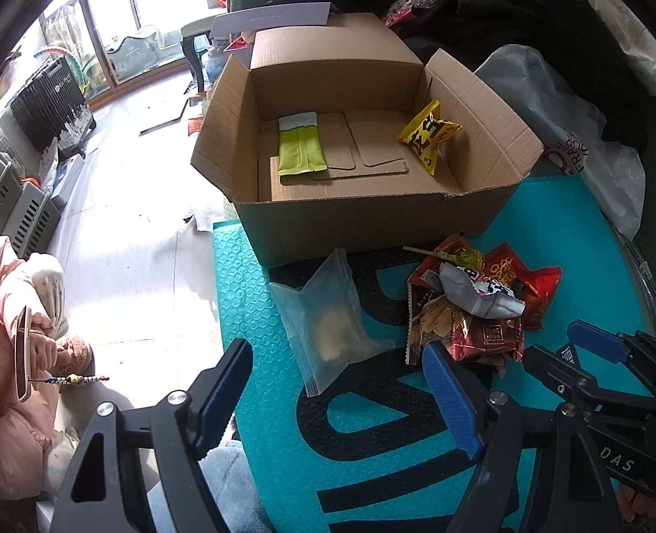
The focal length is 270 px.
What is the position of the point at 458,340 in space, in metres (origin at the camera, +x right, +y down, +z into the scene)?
(0.100, 0.057, 0.187)

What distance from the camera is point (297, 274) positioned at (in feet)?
0.775

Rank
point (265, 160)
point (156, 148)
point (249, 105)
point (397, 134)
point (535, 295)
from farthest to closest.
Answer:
point (156, 148)
point (397, 134)
point (265, 160)
point (249, 105)
point (535, 295)

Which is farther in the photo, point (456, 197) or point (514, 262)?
point (514, 262)

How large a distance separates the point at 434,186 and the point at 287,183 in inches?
6.41

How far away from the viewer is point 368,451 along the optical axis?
0.173 m

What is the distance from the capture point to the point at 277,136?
316mm

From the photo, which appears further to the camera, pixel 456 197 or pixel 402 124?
pixel 402 124

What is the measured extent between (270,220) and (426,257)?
149mm

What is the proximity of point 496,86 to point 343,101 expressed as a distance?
23.7 centimetres

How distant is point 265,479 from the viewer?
0.163 meters

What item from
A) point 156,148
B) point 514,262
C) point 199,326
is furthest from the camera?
point 156,148

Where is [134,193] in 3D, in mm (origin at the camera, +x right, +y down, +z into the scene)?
(-733, -278, 813)

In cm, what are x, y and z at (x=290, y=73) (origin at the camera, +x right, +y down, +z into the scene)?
(-4.9, -24.4, 27.9)

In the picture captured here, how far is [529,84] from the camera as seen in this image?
246 millimetres

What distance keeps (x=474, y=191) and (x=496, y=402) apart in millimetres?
154

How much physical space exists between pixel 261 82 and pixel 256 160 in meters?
0.114

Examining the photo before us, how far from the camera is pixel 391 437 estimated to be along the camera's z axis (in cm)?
17.7

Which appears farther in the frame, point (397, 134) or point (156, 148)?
point (156, 148)

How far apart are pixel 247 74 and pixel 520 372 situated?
0.427 meters

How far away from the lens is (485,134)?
0.707 ft

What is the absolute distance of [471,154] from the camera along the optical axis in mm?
247

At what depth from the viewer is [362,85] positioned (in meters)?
0.308
